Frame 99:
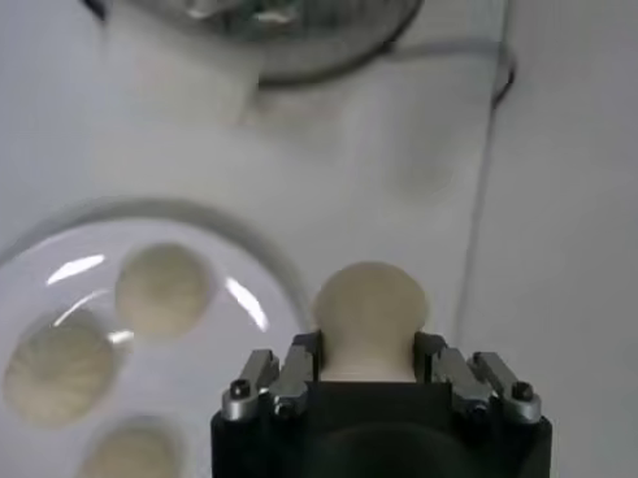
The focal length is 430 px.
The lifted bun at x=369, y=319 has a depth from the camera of 22.2 cm.
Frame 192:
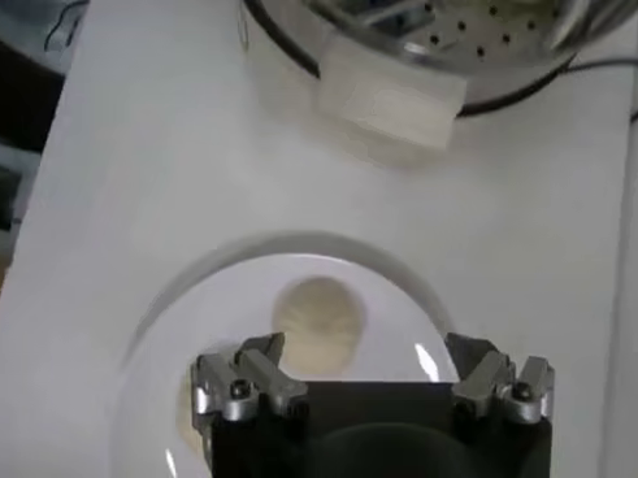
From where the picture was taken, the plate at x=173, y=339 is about 36.9 cm away.
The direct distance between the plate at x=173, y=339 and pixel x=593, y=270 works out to 41.1 cm.
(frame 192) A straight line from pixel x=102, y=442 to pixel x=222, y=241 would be 19.4 cm long.
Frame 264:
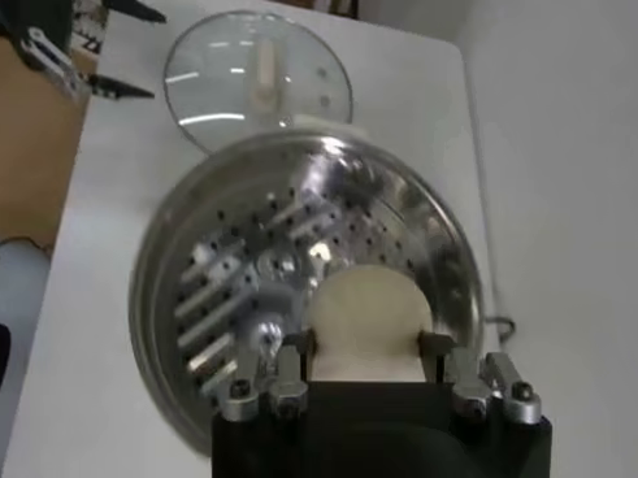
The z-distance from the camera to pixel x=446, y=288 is 40.2 cm.
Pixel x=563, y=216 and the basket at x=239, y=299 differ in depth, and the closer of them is the basket at x=239, y=299.
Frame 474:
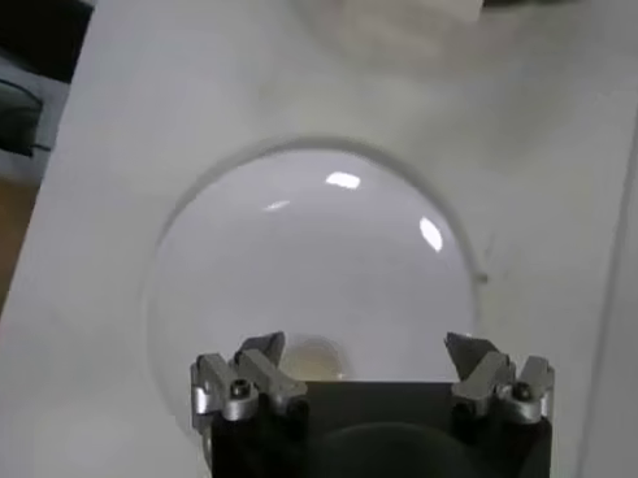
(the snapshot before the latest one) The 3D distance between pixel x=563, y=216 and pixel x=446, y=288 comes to 23.0 cm.
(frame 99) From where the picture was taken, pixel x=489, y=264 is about 54.9 cm away.
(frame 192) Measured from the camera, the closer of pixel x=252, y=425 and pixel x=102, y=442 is pixel x=252, y=425.
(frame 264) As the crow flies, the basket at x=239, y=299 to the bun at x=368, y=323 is 20.8 cm.
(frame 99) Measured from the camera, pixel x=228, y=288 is 47.1 cm away.
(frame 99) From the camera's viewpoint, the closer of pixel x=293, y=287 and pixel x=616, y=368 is pixel x=293, y=287.
